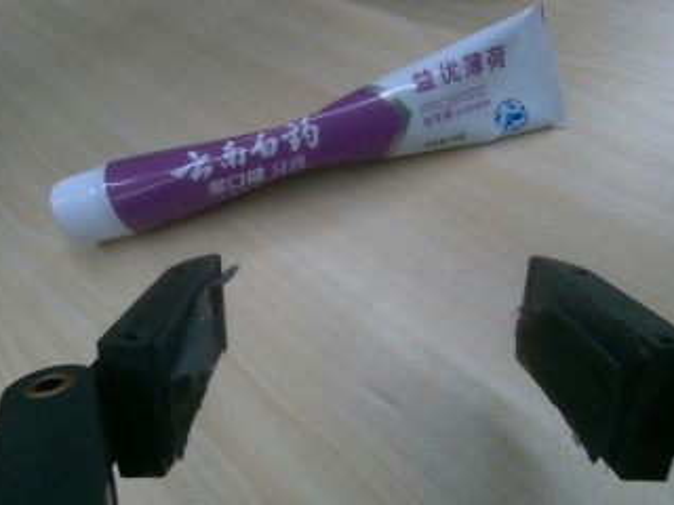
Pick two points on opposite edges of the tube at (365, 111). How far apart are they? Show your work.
Real size ≈ 19.4 cm
Endpoints: (51, 191), (552, 64)
Apparent size = √((552 - 51)² + (191 - 64)²) = 517 px
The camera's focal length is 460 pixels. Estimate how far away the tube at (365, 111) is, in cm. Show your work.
Depth = focal length × real size / apparent size = 460 × 19.4 / 517 = 17.3 cm
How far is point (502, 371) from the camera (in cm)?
13.5
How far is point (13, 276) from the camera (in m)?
0.19
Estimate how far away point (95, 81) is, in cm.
26.6
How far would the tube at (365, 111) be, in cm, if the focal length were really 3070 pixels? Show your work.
Depth = focal length × real size / apparent size = 3070 × 19.4 / 517 = 115.2 cm
